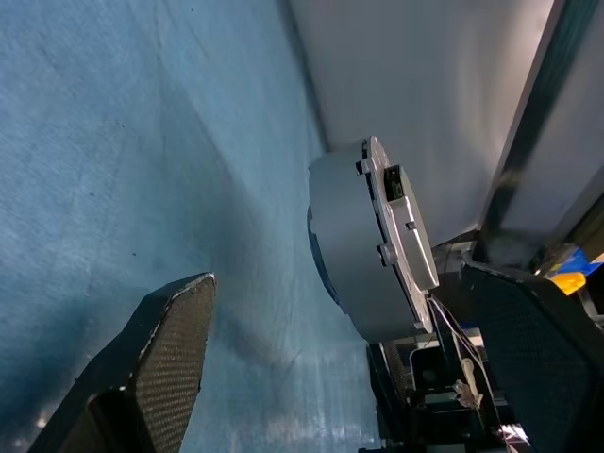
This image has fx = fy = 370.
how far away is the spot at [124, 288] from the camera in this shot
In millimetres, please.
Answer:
About 113 millimetres.
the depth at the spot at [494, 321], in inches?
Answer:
About 3.5 inches.
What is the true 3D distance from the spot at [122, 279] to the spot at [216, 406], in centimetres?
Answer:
About 7.1 centimetres.
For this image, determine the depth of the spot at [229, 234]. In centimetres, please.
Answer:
About 19.7 centimetres.
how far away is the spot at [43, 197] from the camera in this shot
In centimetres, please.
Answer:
About 9.0 centimetres.
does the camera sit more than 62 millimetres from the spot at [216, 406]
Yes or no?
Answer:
Yes.
